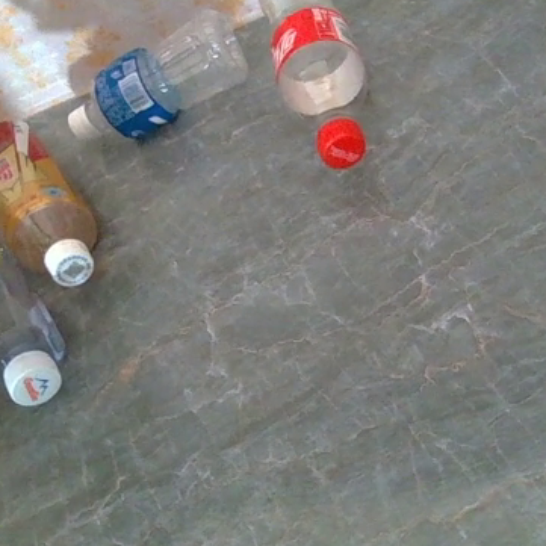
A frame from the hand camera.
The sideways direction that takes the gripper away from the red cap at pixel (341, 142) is left.
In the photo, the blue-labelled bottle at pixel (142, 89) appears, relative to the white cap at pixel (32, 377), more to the right.
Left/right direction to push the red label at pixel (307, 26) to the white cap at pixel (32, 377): left.
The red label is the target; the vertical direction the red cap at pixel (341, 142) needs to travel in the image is up.
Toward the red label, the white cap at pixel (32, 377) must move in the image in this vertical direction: up.
